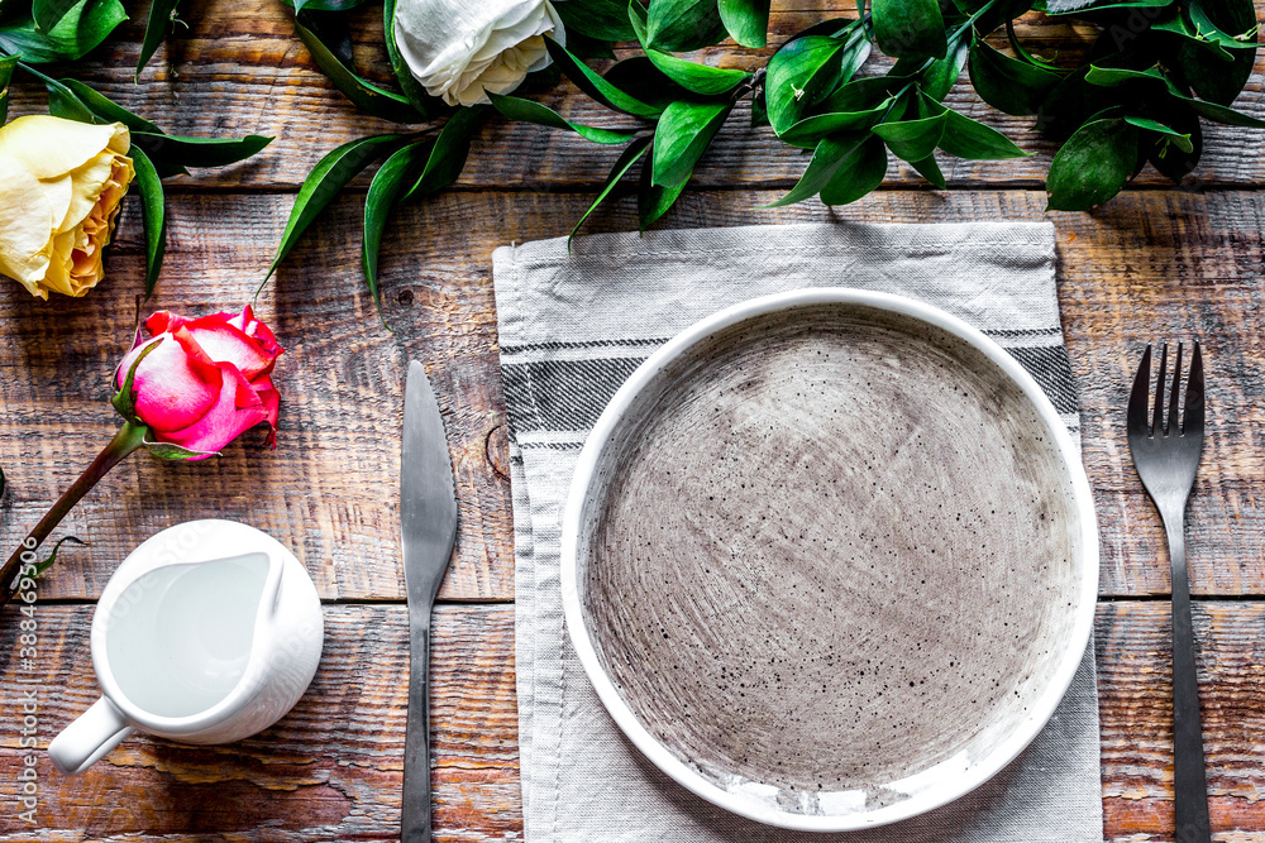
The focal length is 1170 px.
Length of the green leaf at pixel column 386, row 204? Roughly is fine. 7 centimetres
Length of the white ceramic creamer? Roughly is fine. 12 centimetres
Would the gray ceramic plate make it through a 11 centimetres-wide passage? No
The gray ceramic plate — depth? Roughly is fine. 45 centimetres
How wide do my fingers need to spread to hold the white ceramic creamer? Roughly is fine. 8 centimetres
